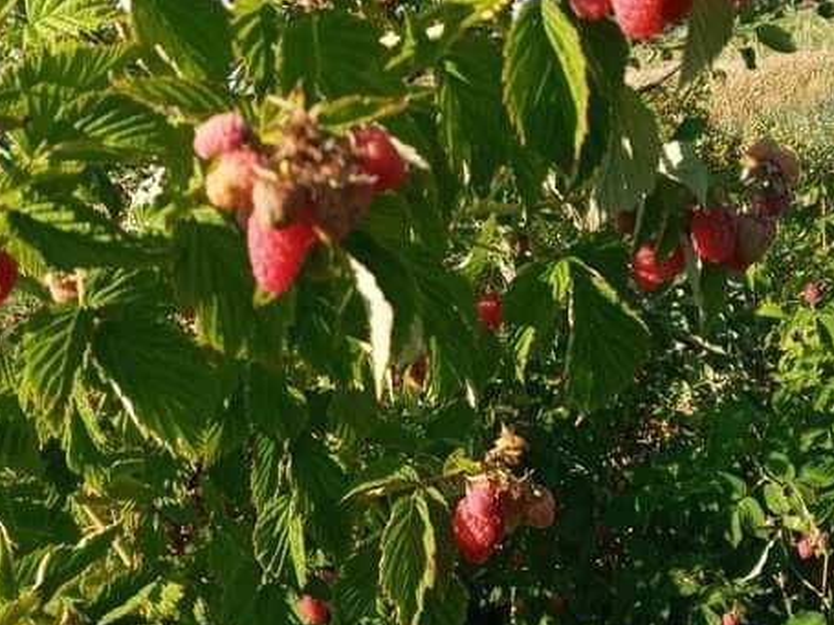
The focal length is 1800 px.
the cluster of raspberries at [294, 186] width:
5.5 cm
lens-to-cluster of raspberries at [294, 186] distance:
49.0 cm
